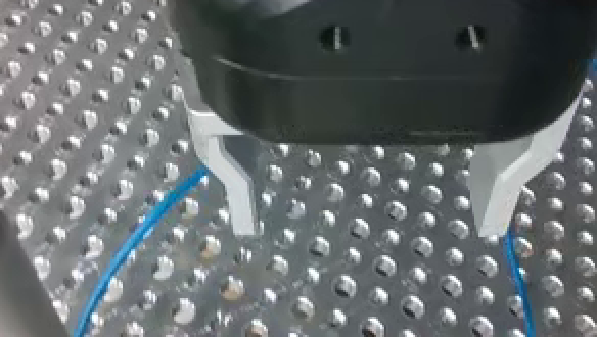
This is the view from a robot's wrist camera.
Depth to the blurred grey post near [7, 319], please.
A: 4.7 centimeters
B: 8.6 centimeters
Answer: B
Find out if the surface at [295, 237] is farther than 30 centimeters from the camera
A: No
B: Yes
Answer: A
Depth check: is the surface at [336, 289] in front of the surface at [587, 172] from the camera's point of view?
A: No
B: Yes
Answer: B
